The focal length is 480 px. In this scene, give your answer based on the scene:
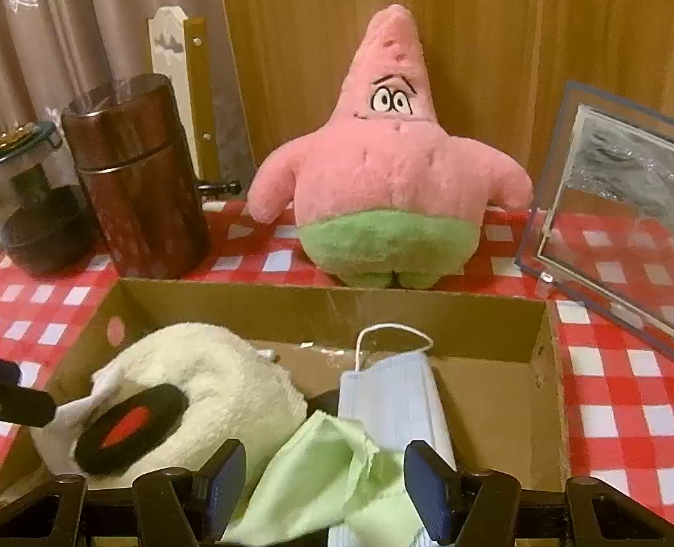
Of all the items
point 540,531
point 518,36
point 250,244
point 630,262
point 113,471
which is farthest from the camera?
point 250,244

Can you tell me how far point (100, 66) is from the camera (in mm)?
1323

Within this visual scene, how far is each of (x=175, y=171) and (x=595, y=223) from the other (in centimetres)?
37.1

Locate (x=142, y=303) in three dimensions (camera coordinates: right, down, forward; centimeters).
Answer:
(-16.3, 2.2, 38.1)

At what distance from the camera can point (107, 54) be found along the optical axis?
51.85 inches

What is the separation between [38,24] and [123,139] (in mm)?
1380

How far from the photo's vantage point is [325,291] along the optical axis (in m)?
0.340

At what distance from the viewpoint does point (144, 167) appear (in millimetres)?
398

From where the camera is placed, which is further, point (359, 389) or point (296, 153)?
point (296, 153)

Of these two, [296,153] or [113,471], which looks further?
[296,153]

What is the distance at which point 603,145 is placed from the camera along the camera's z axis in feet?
1.095

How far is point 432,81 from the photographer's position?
0.439 m

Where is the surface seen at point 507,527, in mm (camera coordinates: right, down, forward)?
(31, 44, 73)

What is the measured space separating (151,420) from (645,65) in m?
0.524

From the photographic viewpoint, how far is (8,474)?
236 mm

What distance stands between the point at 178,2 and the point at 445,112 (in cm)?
108.4

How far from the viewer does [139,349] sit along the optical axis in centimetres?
32.7
